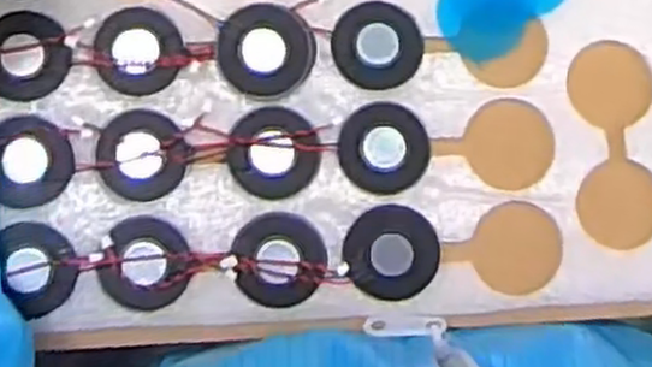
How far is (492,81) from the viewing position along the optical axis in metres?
0.346

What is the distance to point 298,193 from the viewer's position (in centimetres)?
34.2

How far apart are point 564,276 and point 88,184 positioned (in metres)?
0.180

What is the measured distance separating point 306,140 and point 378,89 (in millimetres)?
33

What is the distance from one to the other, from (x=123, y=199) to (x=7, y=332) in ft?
0.198

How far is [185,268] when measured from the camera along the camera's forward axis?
0.341 meters

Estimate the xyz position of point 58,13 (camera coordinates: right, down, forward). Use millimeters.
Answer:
(-99, -63, 348)

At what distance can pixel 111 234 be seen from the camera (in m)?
0.341

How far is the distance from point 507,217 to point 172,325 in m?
0.132

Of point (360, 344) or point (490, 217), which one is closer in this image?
point (360, 344)

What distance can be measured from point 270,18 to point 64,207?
10.2cm

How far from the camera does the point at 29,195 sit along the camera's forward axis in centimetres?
34.3

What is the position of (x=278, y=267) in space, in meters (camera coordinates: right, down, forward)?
(-0.017, 0.031, 0.340)

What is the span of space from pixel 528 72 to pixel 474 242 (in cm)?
6.8

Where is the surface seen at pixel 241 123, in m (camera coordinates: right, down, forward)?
(-0.031, -0.022, 0.343)

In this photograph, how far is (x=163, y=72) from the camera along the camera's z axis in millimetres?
346

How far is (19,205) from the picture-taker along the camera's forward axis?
0.343 meters

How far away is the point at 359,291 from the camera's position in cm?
34.1

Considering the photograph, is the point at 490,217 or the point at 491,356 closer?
the point at 491,356

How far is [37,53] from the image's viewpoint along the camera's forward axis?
0.347 metres
